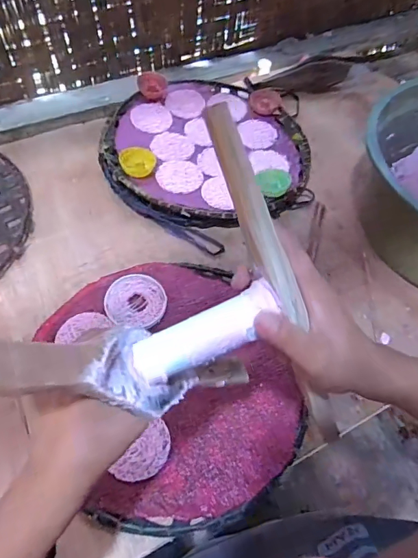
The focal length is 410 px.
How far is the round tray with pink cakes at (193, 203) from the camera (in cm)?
77.3
